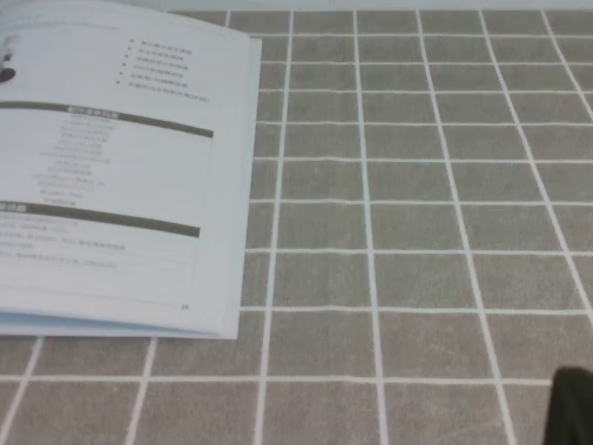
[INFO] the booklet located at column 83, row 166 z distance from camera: 38.5 cm.
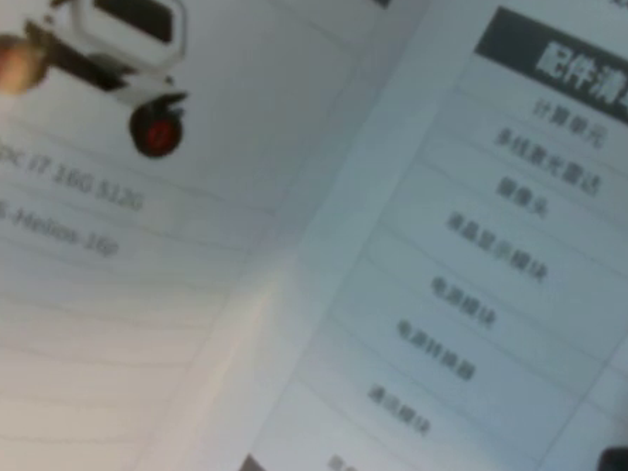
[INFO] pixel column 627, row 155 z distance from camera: 11.7 cm.
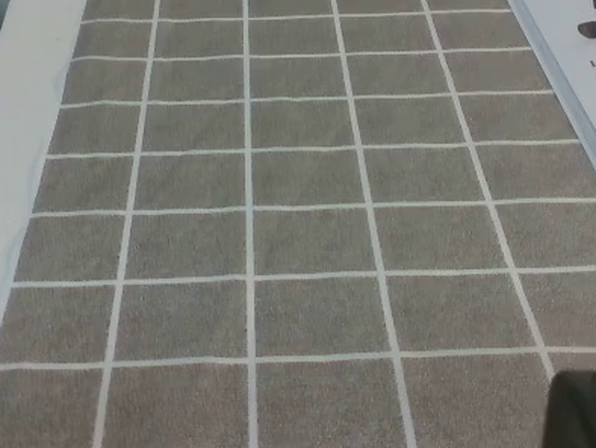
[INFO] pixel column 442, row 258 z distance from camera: 36.0 cm.
